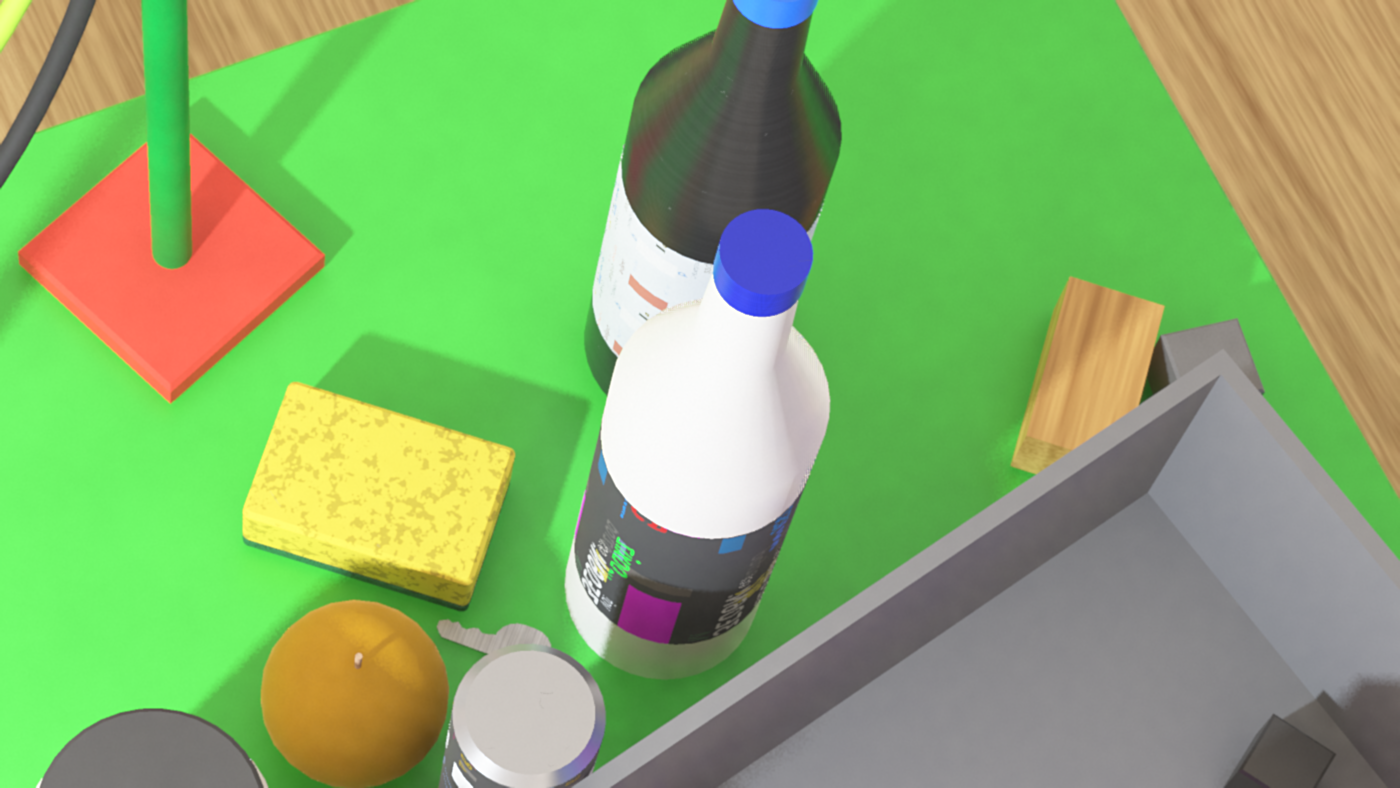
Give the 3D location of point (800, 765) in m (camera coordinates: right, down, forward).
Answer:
(0.039, 0.143, 1.381)

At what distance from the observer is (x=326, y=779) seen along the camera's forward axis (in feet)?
4.36

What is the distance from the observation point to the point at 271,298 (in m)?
1.42

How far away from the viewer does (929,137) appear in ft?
4.94

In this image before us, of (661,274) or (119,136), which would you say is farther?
(119,136)

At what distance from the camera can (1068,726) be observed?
1401 mm

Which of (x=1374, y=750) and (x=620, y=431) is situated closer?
(x=620, y=431)

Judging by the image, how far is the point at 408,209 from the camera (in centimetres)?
146.3

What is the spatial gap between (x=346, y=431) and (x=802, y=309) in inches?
7.92

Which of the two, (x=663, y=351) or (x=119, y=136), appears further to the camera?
(x=119, y=136)

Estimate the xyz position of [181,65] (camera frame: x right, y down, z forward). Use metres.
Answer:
(-0.184, -0.117, 1.277)

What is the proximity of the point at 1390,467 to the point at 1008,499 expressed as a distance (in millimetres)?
1080

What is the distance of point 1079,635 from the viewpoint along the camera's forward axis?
4.648 feet

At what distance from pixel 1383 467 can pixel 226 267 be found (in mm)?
1109

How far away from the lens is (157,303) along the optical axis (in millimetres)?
1416

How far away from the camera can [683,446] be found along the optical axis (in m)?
1.21

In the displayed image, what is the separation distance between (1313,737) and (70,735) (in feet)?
1.58
